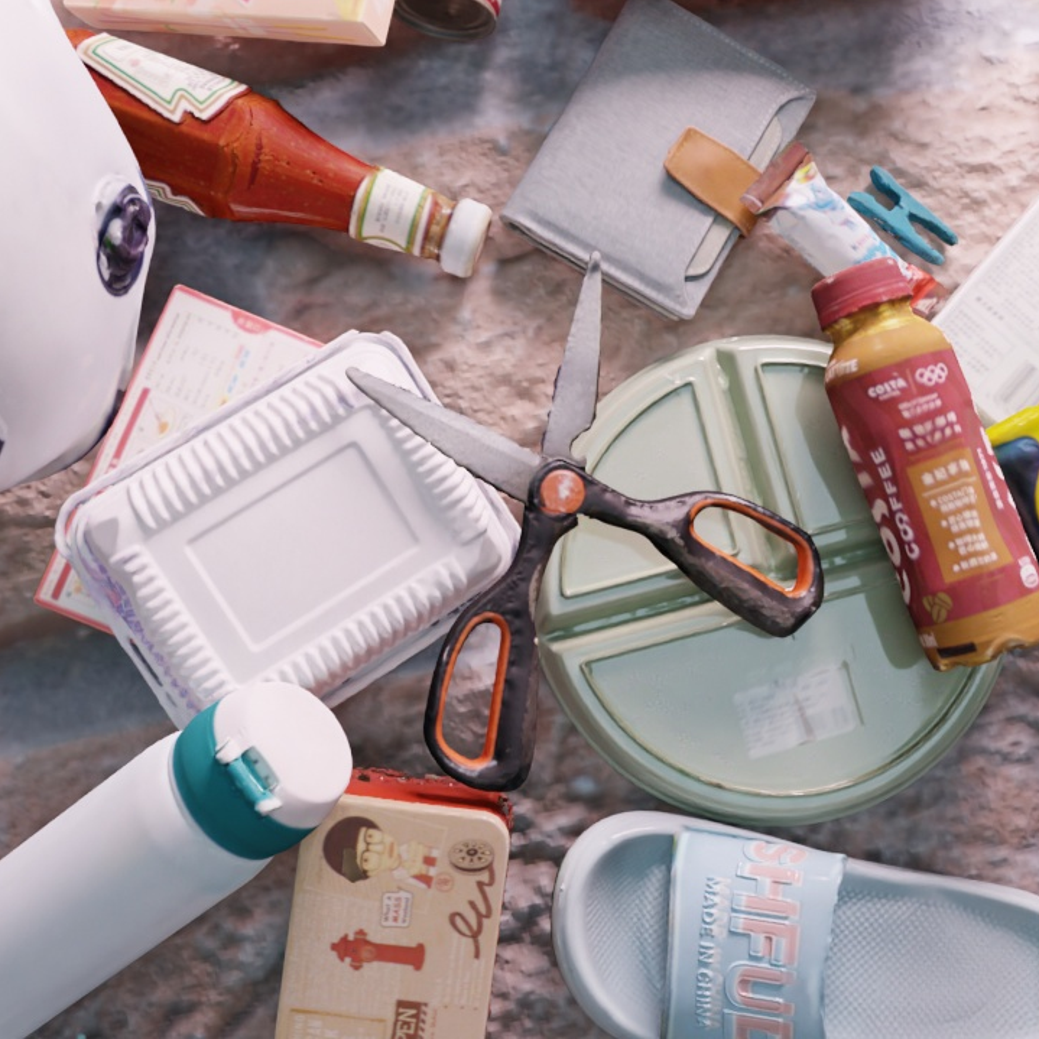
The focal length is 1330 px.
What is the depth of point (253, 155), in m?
0.570
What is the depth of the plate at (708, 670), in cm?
60.7
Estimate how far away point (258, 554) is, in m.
0.533
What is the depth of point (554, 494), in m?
0.543
